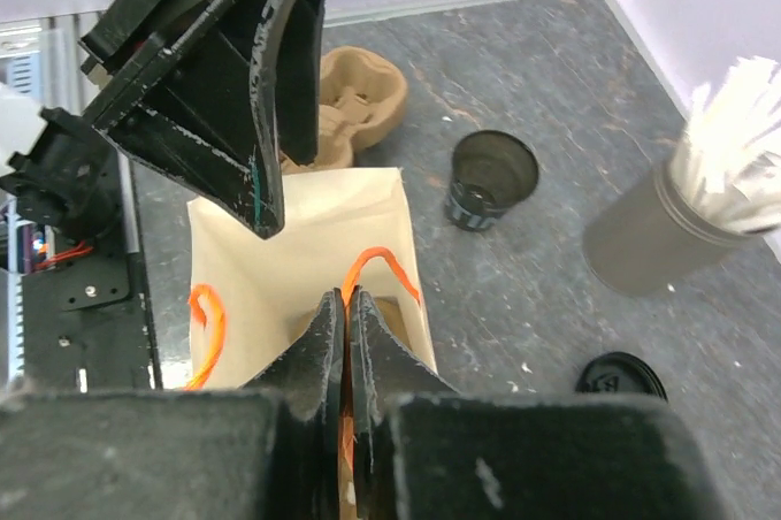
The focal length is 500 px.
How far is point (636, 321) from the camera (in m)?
0.536
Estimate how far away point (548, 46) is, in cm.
69.6
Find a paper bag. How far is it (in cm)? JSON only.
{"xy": [337, 192], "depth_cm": 28.0}
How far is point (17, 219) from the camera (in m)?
0.527
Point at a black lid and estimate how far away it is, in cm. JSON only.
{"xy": [615, 373], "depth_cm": 49.7}
